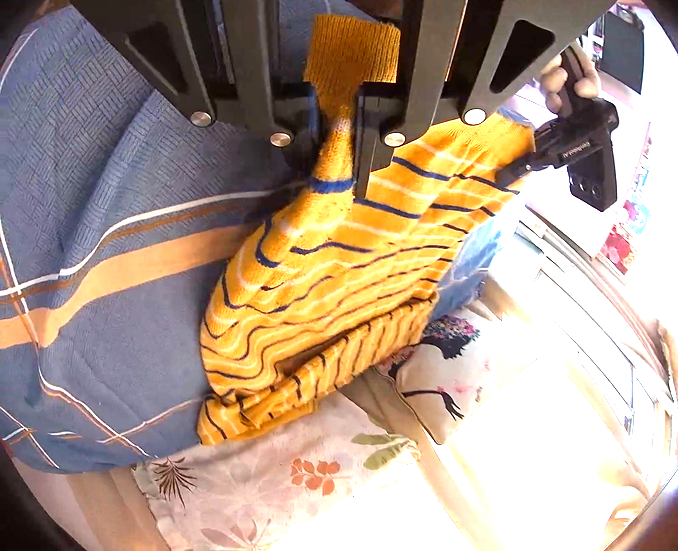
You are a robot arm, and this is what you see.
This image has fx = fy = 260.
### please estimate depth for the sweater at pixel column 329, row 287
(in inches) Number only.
9.3

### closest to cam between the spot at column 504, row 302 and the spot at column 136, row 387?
spot at column 136, row 387

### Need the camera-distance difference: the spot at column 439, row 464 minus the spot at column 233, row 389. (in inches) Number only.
6.5

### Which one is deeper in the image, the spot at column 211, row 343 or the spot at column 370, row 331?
spot at column 370, row 331

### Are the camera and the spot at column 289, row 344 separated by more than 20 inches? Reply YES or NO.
NO.

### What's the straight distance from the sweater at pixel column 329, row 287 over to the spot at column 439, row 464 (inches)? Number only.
19.0

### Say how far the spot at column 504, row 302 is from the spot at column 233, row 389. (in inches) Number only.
32.6

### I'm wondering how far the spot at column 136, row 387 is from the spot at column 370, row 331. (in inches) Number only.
11.7

